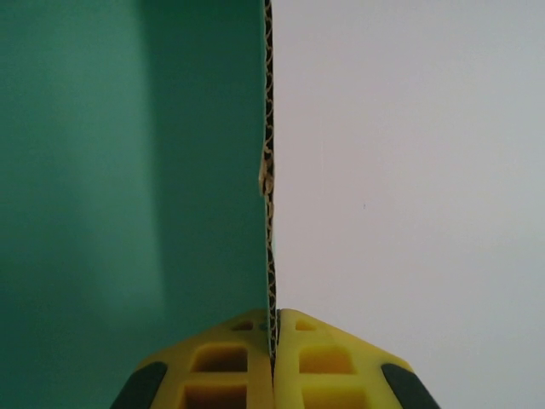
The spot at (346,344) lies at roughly 3 inches from the camera.
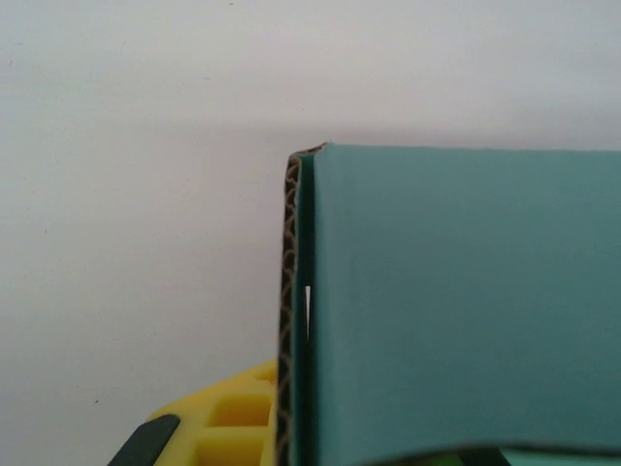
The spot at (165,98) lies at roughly 8 inches from the camera.
